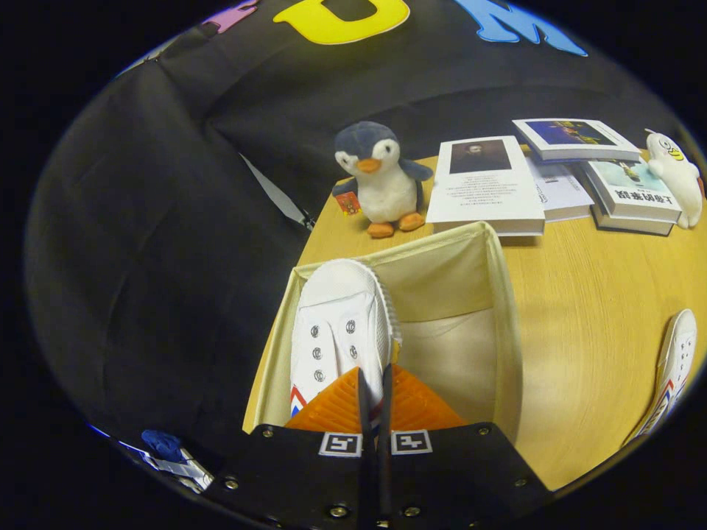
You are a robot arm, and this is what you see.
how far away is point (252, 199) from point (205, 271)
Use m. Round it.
Around 0.36 metres
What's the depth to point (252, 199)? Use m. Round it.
Around 0.85 metres
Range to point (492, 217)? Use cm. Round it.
Around 28 centimetres
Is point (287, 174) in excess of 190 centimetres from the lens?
No
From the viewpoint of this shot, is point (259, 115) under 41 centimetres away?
No
